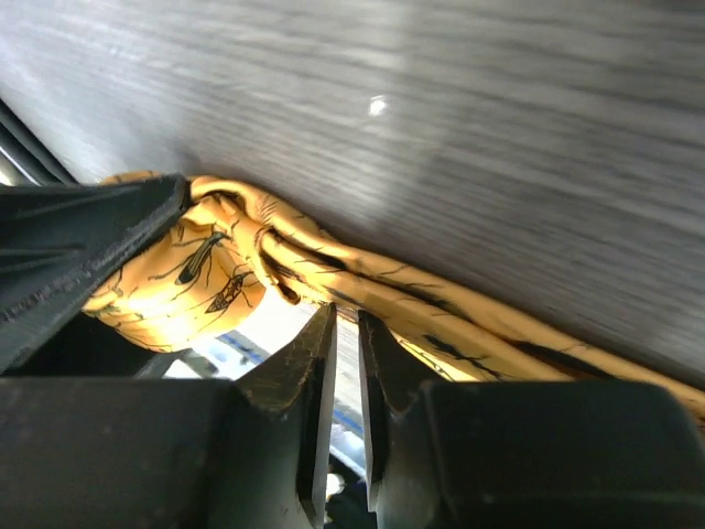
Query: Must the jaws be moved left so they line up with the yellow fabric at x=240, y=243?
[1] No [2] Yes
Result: 2
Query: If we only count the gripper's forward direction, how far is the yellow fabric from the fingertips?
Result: 1.0 centimetres
